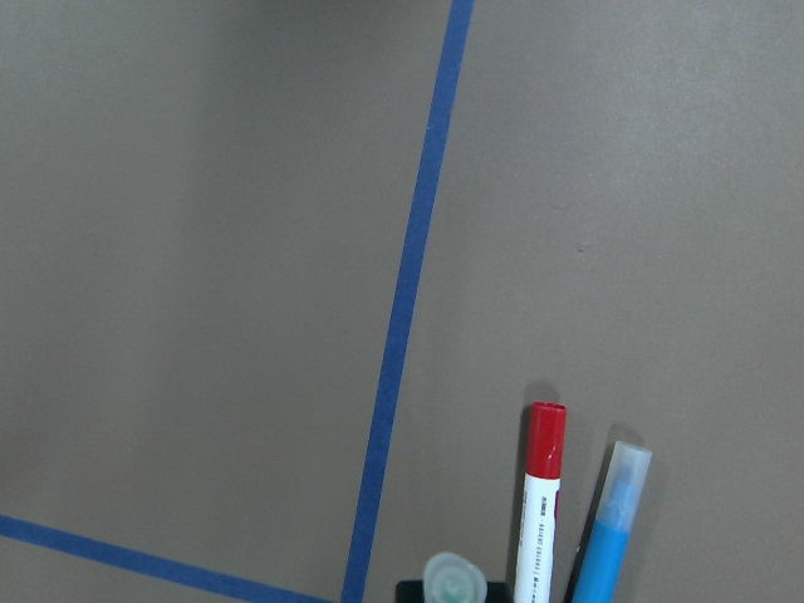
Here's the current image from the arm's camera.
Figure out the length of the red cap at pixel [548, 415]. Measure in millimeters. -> Roughly 32 mm.
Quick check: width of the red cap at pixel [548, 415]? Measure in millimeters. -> Roughly 14 mm.
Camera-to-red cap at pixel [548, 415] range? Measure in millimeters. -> Roughly 251 mm.
